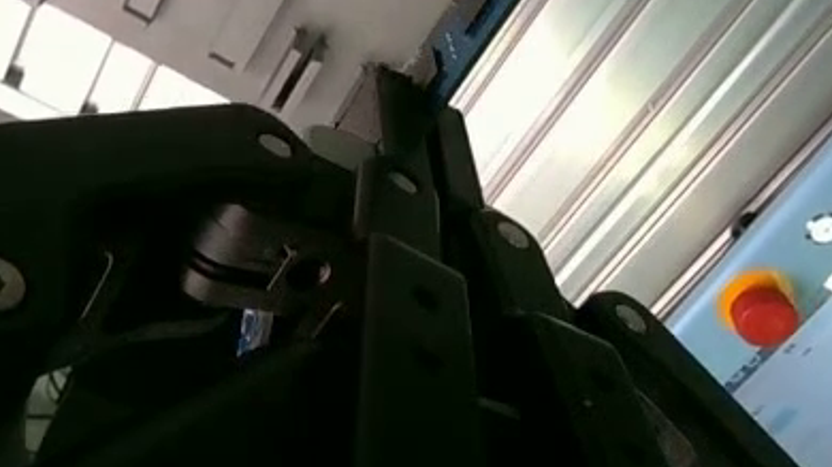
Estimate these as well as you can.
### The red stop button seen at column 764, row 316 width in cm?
2.7 cm

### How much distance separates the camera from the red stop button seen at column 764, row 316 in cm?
40.1 cm

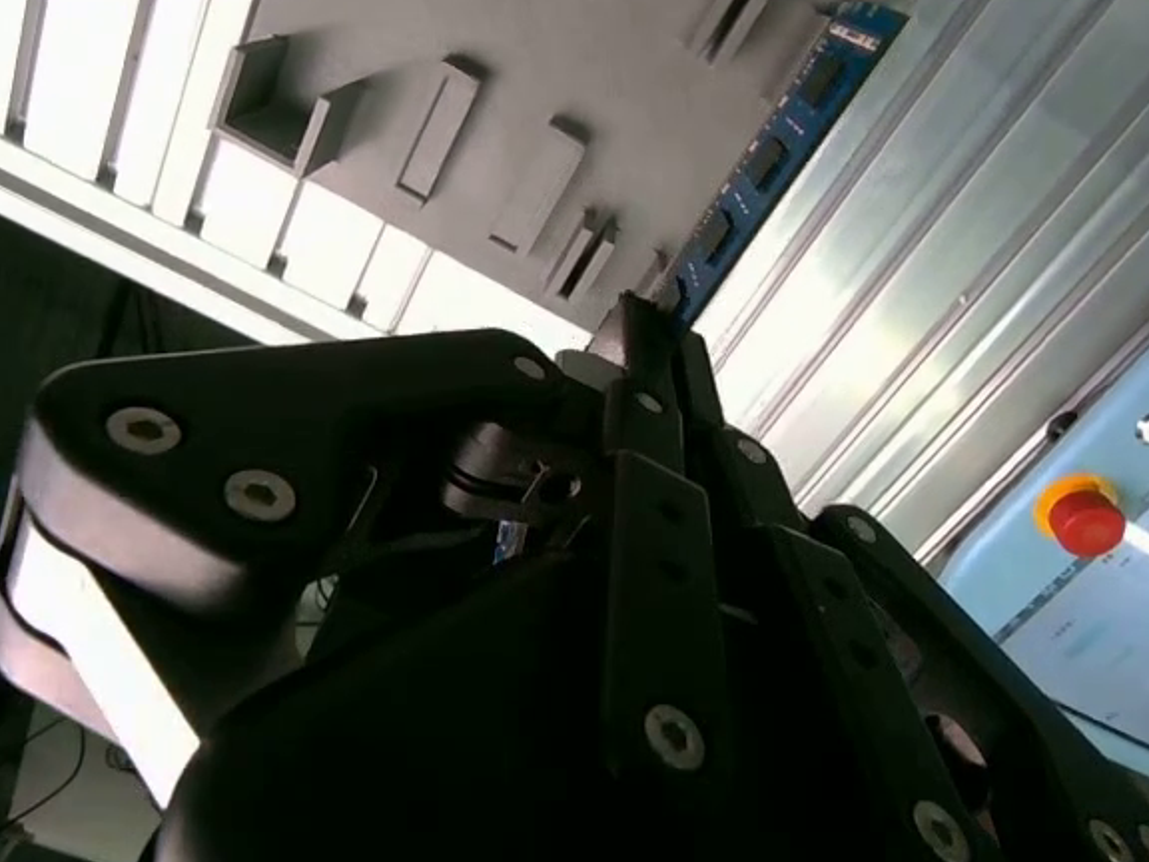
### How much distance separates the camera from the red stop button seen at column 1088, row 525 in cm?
34.6 cm

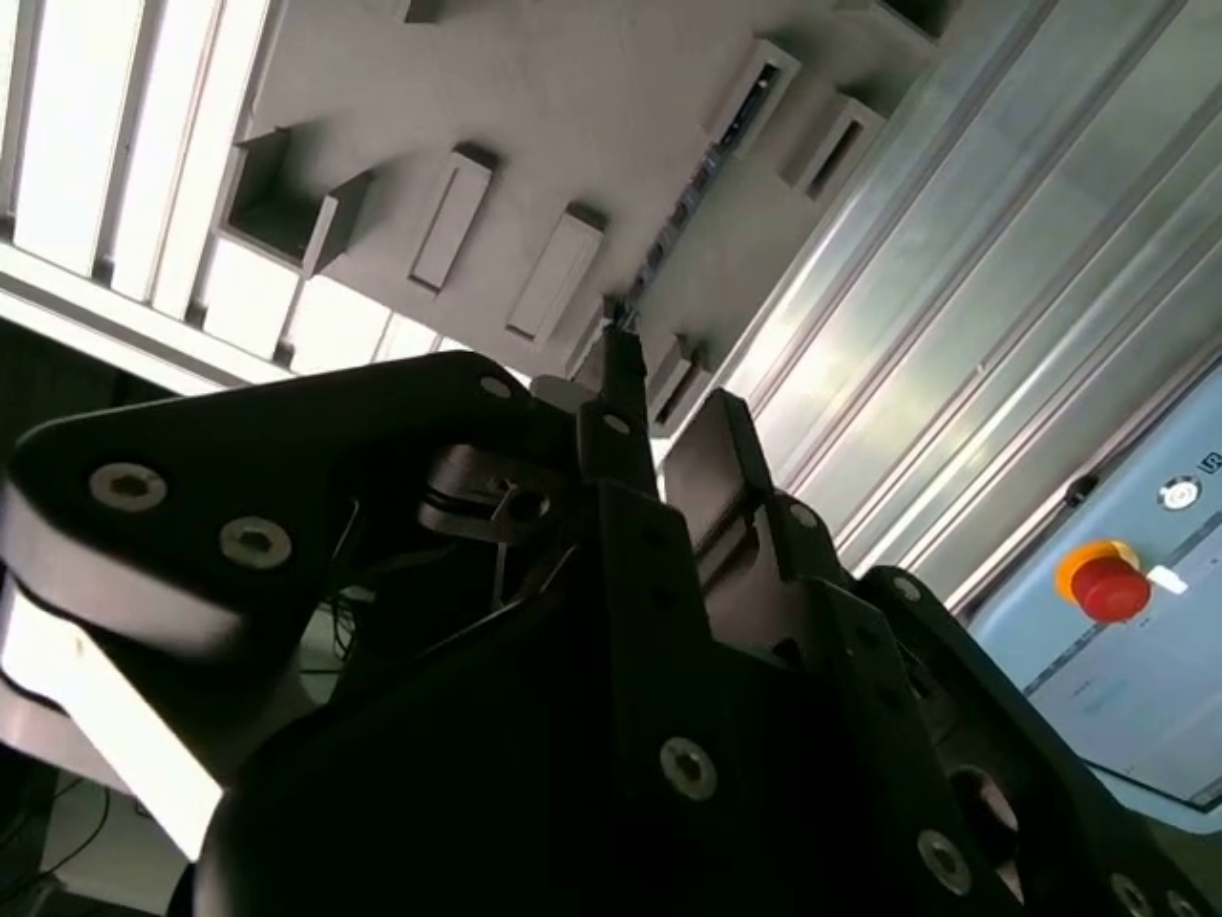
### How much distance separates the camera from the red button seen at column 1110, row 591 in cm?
33.0 cm

